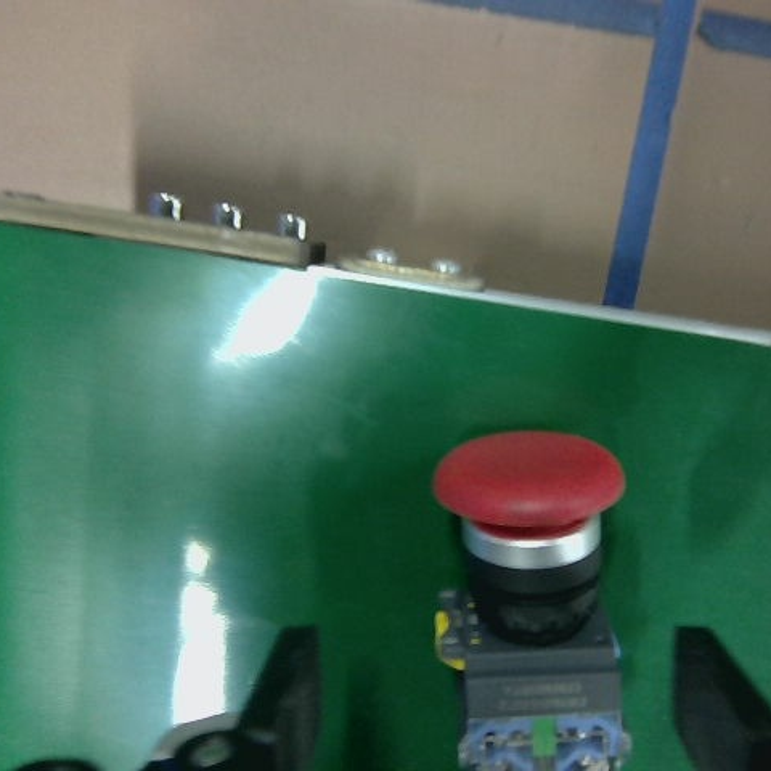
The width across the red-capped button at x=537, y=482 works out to 25 mm.
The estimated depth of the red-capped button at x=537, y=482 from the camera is 164 mm.
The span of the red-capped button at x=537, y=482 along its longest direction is 44 mm.
